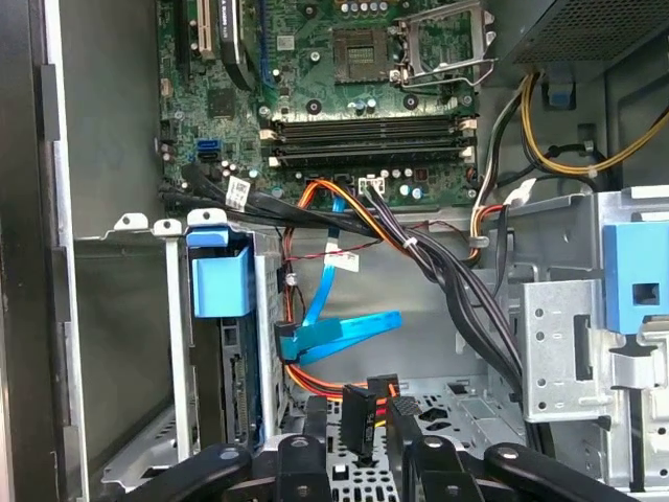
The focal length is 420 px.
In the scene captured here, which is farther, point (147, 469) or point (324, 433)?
point (147, 469)

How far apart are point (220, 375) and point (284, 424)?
86 mm

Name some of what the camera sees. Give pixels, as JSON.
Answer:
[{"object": "black cable connector", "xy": [358, 413]}]

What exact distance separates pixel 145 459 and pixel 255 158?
0.702 feet

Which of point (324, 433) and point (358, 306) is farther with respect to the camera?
point (358, 306)

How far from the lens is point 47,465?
0.17 m

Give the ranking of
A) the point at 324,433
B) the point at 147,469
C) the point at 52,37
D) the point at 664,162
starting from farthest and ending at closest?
the point at 664,162, the point at 147,469, the point at 52,37, the point at 324,433

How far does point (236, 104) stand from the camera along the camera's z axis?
321 mm

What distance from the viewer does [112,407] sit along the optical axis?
0.23m

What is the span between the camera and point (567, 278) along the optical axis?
0.20m

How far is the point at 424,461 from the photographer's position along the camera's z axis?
0.11 m

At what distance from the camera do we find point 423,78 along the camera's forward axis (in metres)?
0.31

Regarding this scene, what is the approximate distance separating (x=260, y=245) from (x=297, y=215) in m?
0.06

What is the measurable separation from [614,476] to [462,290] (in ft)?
0.35

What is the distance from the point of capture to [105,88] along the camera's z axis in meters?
0.23

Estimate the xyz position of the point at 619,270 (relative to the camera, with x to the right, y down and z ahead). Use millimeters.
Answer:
(116, 6, 166)

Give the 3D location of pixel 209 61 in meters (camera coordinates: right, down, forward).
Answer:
(-0.095, -0.151, 0.319)

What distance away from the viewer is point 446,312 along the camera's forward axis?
33.9 centimetres
